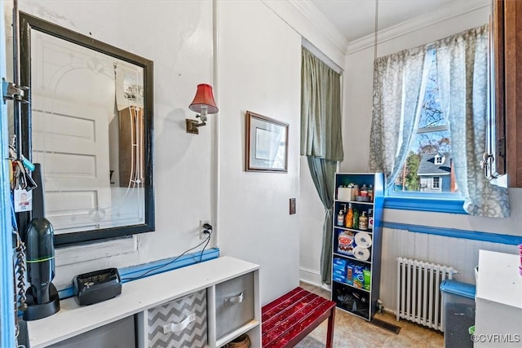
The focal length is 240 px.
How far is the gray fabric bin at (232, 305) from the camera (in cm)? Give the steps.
Opposite edges: (253, 272), (217, 339)
Physical size ≈ 39.2 cm
Size in pixels = √((253 - 217)² + (339 - 272)²) = 76 px
Depth = focal length · physical size / size in pixels = 240 · 39.2 / 76 = 123.8 cm
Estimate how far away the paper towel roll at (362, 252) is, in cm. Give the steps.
Opposite edges: (352, 253), (370, 253)
Physical size ≈ 17.8 cm
Size in pixels = 370 - 352 = 18 px
Depth = focal length · physical size / size in pixels = 240 · 17.8 / 18 = 237.3 cm
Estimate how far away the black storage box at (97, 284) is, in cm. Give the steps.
Opposite edges: (73, 293), (121, 281)
Physical size ≈ 19.3 cm
Size in pixels = √((121 - 73)² + (293 - 281)²) = 49 px
Depth = focal length · physical size / size in pixels = 240 · 19.3 / 49 = 94.5 cm
